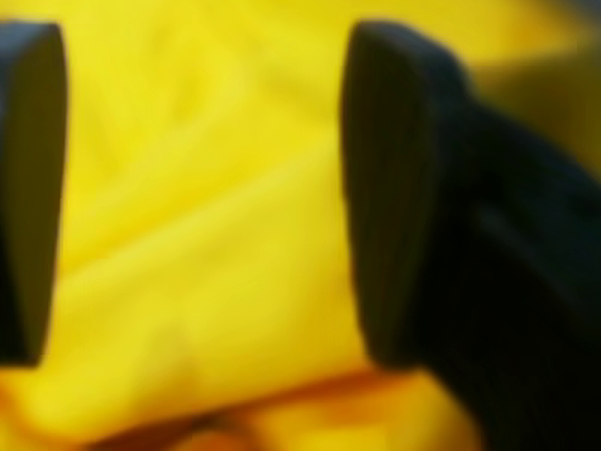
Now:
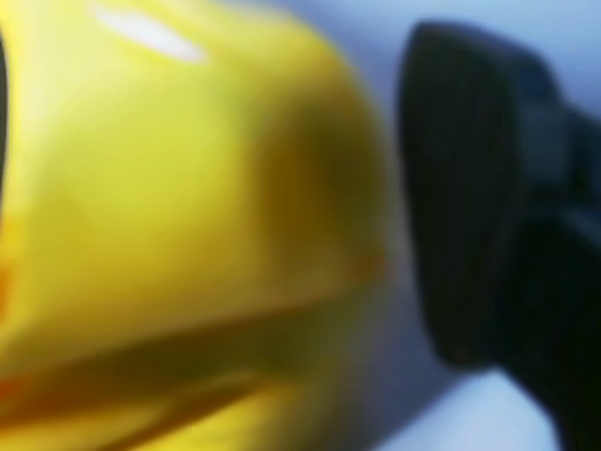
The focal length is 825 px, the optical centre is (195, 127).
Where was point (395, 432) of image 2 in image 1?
out of view
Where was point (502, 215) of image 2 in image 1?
on the gripper
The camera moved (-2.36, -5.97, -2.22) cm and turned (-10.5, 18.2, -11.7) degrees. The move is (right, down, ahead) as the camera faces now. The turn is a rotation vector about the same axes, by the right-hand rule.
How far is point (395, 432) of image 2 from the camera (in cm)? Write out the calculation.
Match in image 1: out of view, so can't triangulate
Depth ≈ 21.2 cm
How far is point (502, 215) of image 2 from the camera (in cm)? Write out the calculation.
Match in image 1: it moves with the camera, so can't triangulate
Depth ≈ 7.9 cm
